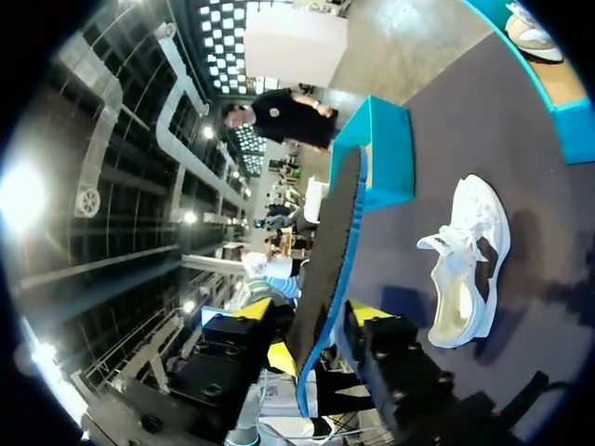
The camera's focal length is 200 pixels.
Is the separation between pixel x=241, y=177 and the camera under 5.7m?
nope

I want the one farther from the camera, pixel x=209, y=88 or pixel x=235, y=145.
pixel x=235, y=145

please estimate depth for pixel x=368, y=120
0.58m

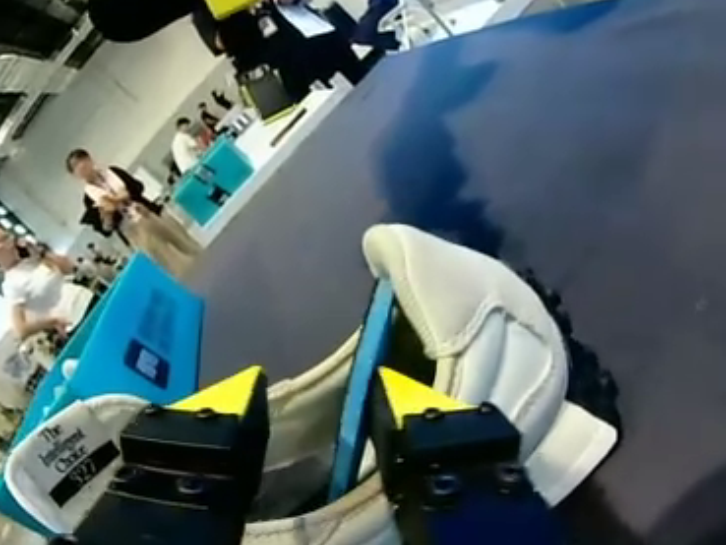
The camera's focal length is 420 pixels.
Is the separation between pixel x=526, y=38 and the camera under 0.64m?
yep

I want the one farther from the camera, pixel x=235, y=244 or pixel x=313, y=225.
pixel x=235, y=244

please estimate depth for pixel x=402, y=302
0.12m

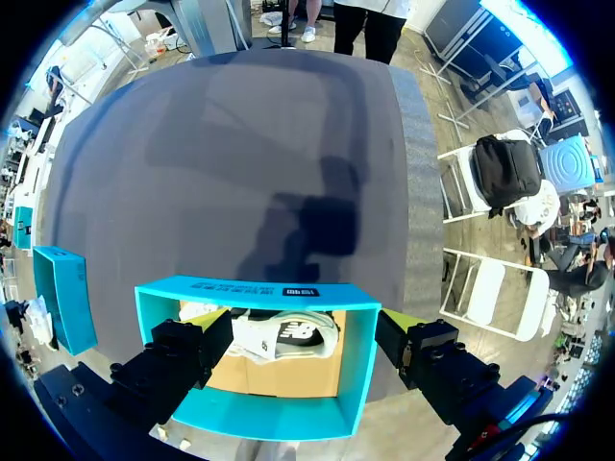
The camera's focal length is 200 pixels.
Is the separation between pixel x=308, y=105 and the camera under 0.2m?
nope

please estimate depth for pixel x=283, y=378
0.37m

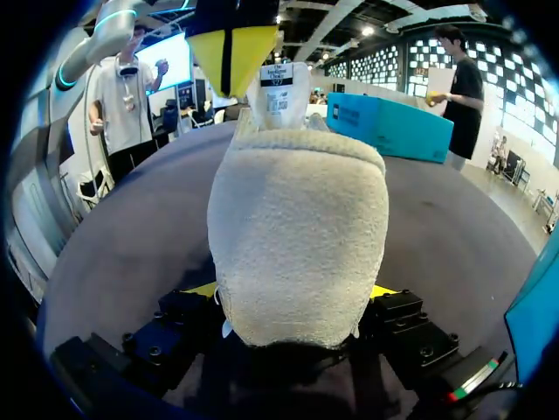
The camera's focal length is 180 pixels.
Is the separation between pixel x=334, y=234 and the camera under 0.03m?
nope

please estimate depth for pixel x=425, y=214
0.21m

